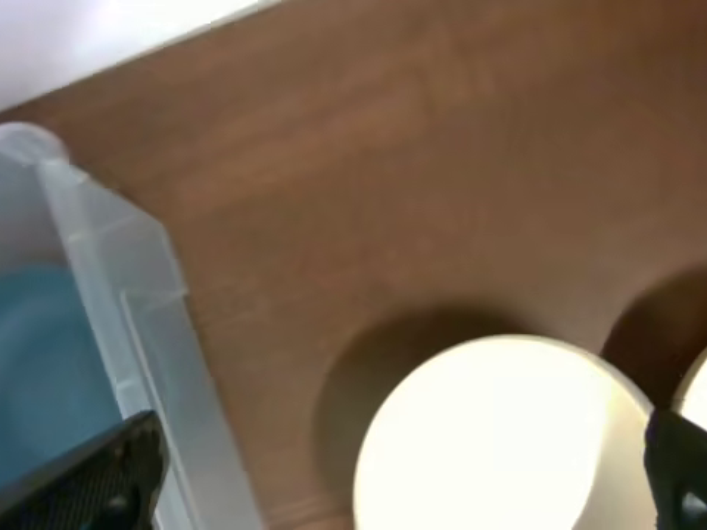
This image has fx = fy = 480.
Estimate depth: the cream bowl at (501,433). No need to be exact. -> The distance between the lens and the cream bowl at (501,433) is 33cm.
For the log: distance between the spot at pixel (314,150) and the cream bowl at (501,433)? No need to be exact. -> The actual distance between the spot at pixel (314,150) and the cream bowl at (501,433) is close to 26cm.
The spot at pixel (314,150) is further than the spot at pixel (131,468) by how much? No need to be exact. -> The front-to-back separation from the spot at pixel (131,468) back to the spot at pixel (314,150) is 30cm.
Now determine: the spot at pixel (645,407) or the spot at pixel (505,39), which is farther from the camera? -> Between the spot at pixel (645,407) and the spot at pixel (505,39), the more distant from the lens is the spot at pixel (505,39).
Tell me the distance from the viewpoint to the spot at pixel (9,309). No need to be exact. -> Relative to the camera, the spot at pixel (9,309) sits at a depth of 40cm.
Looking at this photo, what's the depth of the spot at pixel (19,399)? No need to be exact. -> The camera is separated from the spot at pixel (19,399) by 39cm.
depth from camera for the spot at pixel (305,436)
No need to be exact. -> As far as I can tell, the spot at pixel (305,436) is 36cm from the camera.
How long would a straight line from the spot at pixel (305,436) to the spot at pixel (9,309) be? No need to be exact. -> The straight-line distance between the spot at pixel (305,436) and the spot at pixel (9,309) is 26cm.
